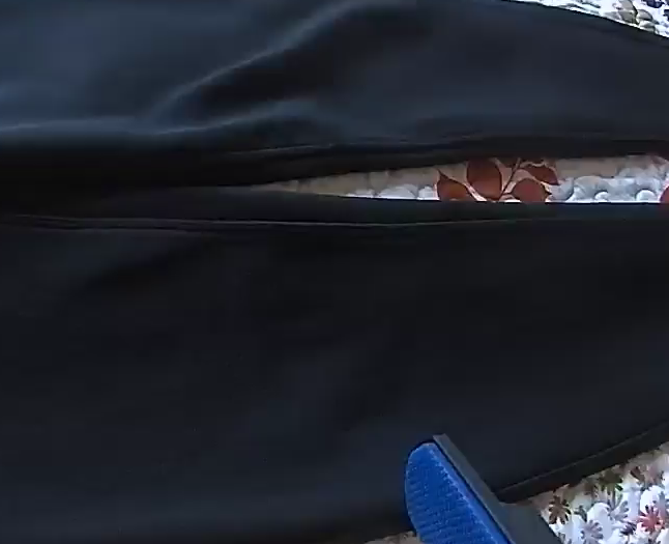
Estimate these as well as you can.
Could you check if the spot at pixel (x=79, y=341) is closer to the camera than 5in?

No

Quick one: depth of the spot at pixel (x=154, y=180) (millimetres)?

I'd say 287mm.

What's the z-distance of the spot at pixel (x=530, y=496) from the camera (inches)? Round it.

10in, roughly.

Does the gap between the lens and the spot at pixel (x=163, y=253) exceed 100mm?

Yes

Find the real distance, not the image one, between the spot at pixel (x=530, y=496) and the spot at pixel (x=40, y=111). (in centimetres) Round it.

Roughly 30cm in a straight line.

